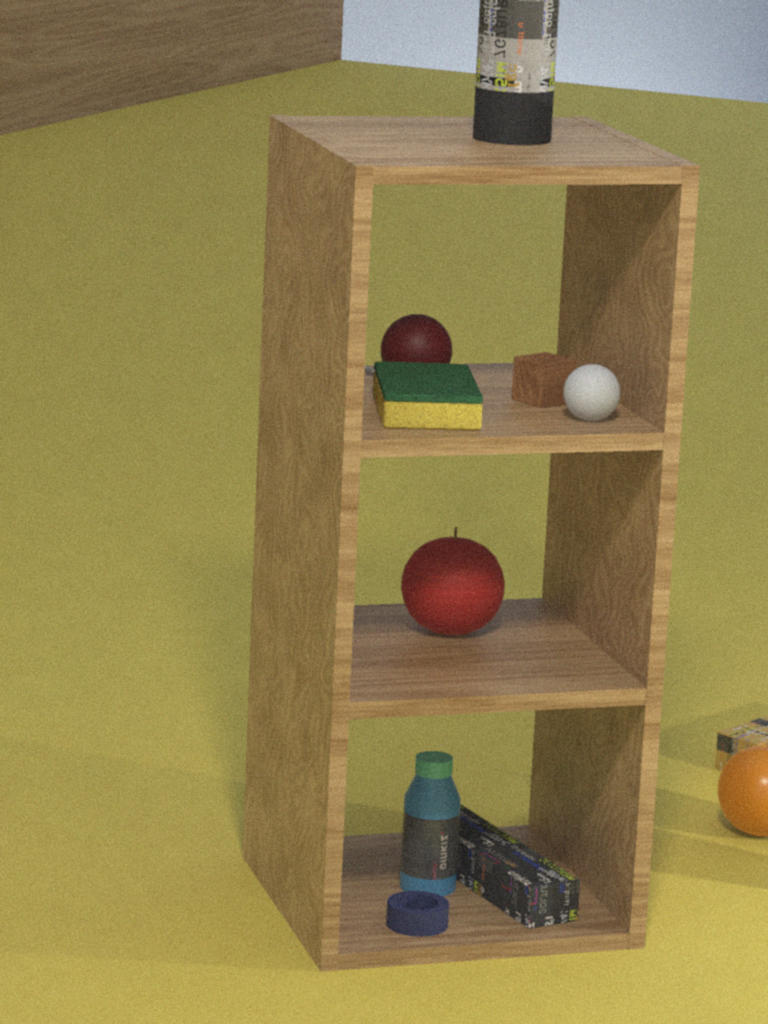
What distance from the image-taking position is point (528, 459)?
13.476 ft

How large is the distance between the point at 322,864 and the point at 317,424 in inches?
13.11

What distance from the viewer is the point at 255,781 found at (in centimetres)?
267.6

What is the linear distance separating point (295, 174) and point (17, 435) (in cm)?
166.2

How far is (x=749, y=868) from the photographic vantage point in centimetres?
275.4

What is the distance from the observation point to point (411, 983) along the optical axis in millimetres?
2485

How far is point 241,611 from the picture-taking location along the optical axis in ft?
11.191

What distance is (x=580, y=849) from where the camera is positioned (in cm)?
266.9

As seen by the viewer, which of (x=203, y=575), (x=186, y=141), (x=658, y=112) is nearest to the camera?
(x=203, y=575)

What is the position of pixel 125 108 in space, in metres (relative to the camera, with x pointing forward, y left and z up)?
(6.955, 0.548, 0.855)

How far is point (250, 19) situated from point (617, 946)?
201.65 inches

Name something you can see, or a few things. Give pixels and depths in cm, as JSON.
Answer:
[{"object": "block", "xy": [541, 378], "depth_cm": 251.9}, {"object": "ball", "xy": [591, 392], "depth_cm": 246.5}]

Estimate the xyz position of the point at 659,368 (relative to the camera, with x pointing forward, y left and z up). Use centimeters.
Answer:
(246.9, -20.7, 10.8)

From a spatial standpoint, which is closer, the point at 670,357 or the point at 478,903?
the point at 670,357

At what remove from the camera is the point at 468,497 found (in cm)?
391.1

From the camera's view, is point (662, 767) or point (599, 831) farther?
point (662, 767)

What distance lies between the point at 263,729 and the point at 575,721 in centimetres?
25.4

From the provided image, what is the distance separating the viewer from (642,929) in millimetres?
2568
